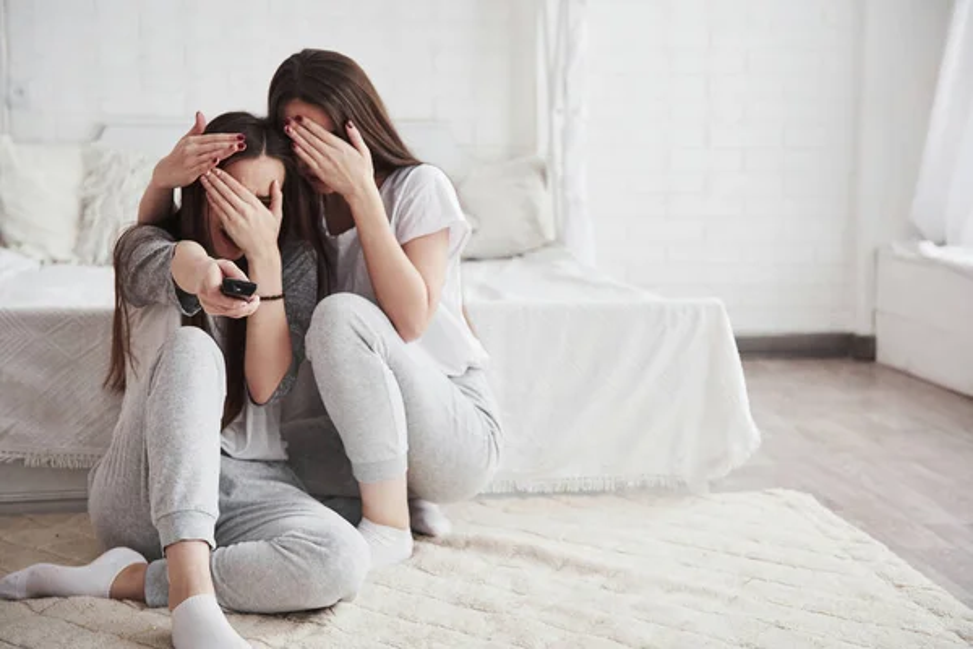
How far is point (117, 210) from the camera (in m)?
3.711
